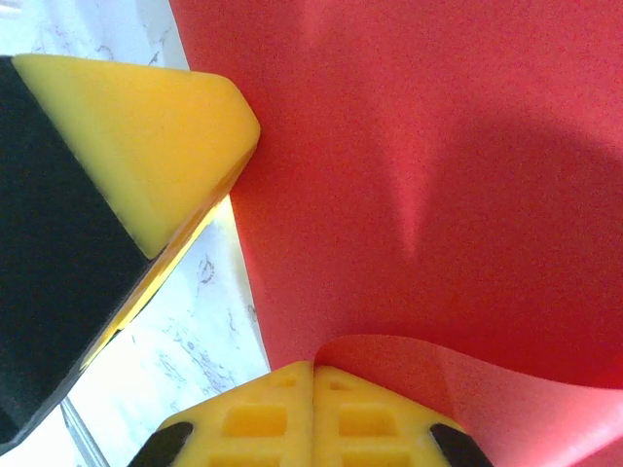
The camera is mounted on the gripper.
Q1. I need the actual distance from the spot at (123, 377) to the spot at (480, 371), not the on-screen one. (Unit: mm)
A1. about 258 millimeters

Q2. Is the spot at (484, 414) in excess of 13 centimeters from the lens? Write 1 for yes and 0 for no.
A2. 0

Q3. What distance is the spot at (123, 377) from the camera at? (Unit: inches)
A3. about 10.1 inches

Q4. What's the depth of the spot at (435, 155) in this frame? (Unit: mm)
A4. about 61 millimeters

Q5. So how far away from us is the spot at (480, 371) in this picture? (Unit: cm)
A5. about 6.5 centimeters

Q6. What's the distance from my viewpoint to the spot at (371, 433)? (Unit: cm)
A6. about 7.1 centimeters

